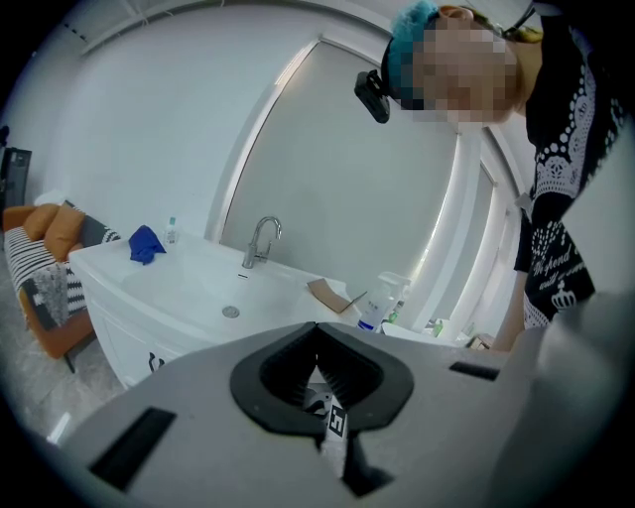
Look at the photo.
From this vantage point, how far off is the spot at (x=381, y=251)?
106cm

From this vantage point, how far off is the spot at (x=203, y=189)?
59cm

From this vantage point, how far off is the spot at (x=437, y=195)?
105cm

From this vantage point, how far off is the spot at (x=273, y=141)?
75cm

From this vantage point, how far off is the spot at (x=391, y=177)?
94cm

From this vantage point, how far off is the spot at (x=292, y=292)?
64cm

